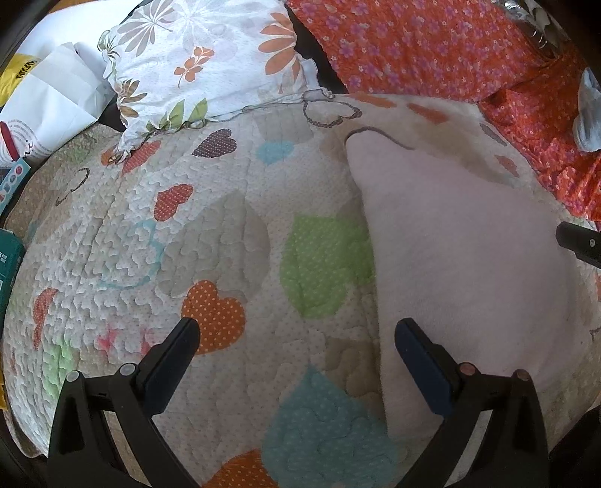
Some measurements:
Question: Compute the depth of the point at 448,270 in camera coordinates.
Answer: The depth of the point at 448,270 is 0.119m.

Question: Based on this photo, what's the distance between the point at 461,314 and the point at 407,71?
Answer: A straight line from the point at 461,314 to the point at 407,71 would be 0.562m long.

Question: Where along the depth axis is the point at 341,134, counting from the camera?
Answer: The point at 341,134 has a depth from the camera of 0.289m.

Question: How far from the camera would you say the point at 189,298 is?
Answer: The photo places the point at 189,298 at a depth of 0.171m.

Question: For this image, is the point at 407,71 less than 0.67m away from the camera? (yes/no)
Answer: yes

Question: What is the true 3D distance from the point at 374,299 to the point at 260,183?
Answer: The point at 374,299 and the point at 260,183 sit about 0.168m from each other.

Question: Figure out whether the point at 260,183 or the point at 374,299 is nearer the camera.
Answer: In this photo, of the point at 374,299 and the point at 260,183, the one closer to the camera is the point at 374,299.

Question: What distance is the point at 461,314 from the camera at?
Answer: Relative to the camera, the point at 461,314 sits at a depth of 0.103m.

